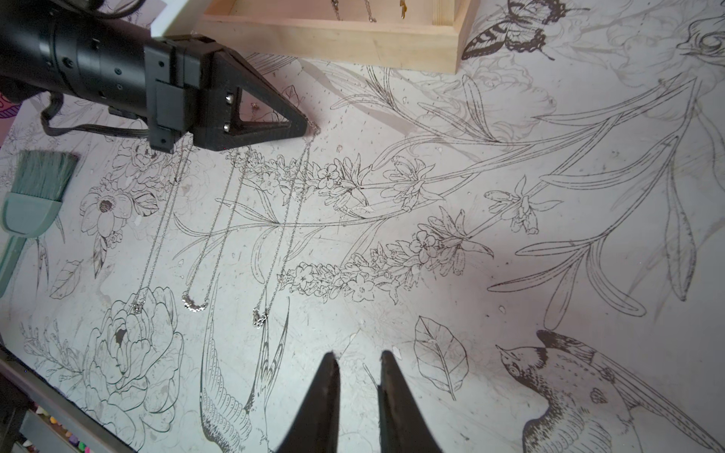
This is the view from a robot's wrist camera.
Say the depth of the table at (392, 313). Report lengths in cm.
Approx. 18.8 cm
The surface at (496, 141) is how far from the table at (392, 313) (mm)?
Approx. 145 mm
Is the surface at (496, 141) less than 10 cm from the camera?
No
